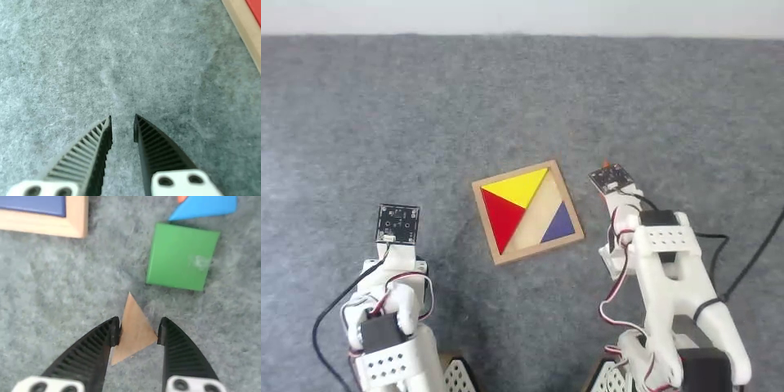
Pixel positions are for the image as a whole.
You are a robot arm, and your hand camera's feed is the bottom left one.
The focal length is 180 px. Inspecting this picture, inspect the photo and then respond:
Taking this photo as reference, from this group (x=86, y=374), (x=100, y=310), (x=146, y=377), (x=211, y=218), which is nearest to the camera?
(x=86, y=374)

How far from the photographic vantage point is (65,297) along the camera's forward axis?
4.92 inches

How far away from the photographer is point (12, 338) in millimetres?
138

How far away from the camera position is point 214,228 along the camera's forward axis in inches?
4.30

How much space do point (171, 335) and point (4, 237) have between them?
11.4cm

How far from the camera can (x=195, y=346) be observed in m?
0.10

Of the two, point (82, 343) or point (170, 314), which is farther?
point (170, 314)

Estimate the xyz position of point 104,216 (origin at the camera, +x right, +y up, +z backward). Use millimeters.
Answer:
(-17, 44, -105)

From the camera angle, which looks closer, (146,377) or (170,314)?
(170,314)

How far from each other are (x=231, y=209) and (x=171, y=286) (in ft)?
0.17

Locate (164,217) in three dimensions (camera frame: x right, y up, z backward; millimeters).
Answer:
(17, 44, -106)

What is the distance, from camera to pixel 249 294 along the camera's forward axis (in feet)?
0.41

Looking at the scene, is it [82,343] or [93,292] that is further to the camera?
[93,292]

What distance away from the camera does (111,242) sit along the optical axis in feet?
0.36

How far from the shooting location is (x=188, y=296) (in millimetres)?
125

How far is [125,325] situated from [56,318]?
51 mm

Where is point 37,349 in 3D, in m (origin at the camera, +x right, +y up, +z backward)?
(-0.075, -0.043, -0.142)

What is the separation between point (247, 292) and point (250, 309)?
0.046ft

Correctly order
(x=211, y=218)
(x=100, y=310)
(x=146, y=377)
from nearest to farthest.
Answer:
1. (x=211, y=218)
2. (x=100, y=310)
3. (x=146, y=377)

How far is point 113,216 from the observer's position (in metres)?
0.10

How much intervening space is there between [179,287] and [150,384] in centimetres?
9.1

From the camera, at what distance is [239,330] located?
13.6 cm

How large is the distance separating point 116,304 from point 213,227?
0.08 m
